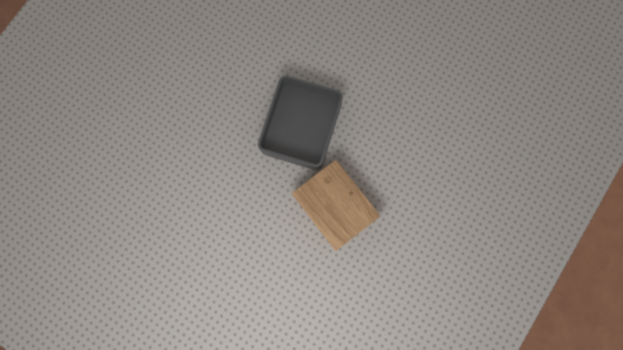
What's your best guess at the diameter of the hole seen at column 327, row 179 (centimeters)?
1.3
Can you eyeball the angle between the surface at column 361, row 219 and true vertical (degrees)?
90
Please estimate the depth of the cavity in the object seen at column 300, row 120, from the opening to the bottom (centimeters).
3.4
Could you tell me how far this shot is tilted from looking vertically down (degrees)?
9
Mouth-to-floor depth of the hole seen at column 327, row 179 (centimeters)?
0.6
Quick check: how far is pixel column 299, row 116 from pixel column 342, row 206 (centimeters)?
19.5
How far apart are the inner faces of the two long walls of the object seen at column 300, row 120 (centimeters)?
11.2
